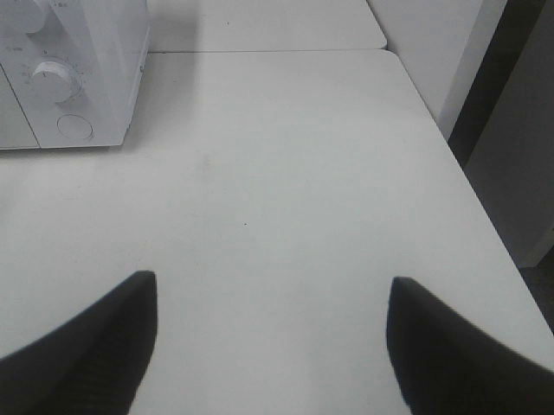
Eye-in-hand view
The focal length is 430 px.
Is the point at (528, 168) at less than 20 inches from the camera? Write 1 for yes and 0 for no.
0

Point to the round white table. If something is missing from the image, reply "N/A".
N/A

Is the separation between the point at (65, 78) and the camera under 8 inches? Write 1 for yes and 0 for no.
0

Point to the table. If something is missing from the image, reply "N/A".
(277, 173)

